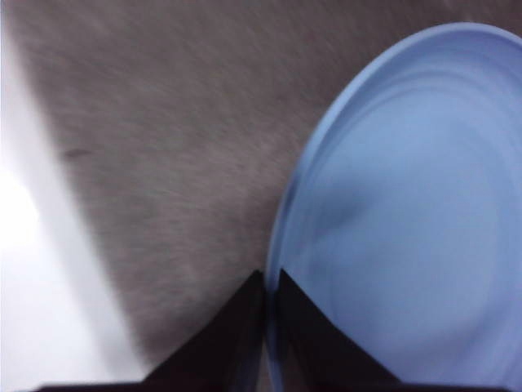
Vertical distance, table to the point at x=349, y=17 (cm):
0.0
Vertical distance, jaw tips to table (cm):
6.6
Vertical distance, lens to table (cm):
18.8
